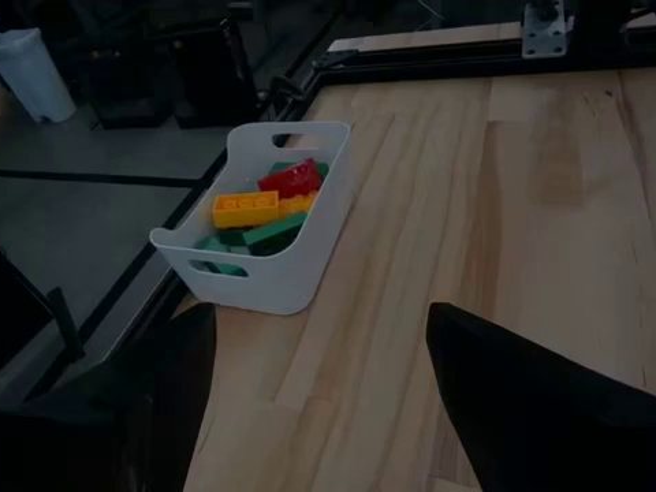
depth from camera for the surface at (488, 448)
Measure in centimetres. Somewhere near 8.4cm.
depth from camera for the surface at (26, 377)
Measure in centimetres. Somewhere near 143.8cm.
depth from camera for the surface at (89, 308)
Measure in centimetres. Somewhere near 168.5cm.
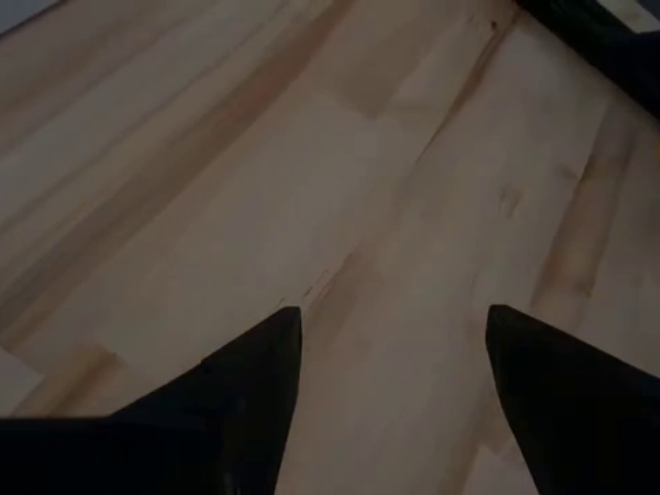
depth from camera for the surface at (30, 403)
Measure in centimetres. Somewhere near 22.4cm.
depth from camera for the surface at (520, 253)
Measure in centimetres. Somewhere near 35.1cm.
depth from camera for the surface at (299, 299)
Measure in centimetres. Somewhere near 28.4cm.
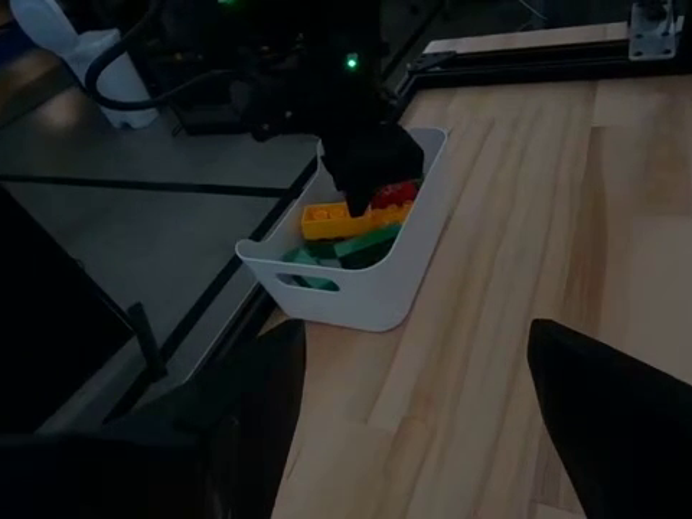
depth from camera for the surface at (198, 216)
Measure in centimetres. Somewhere near 235.2cm.
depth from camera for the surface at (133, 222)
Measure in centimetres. Somewhere near 250.0cm.
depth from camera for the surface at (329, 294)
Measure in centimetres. Somewhere near 37.1cm.
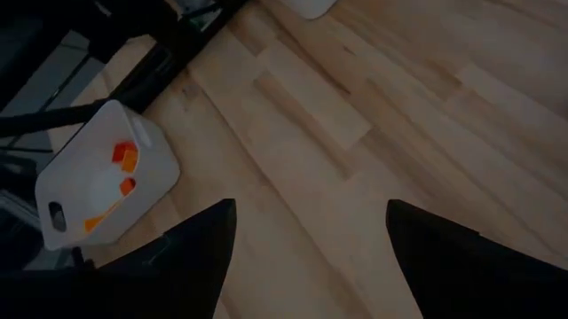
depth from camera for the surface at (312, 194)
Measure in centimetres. Somewhere near 33.8cm.
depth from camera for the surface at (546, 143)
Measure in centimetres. Somewhere near 25.9cm.
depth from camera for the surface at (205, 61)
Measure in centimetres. Somewhere near 47.0cm.
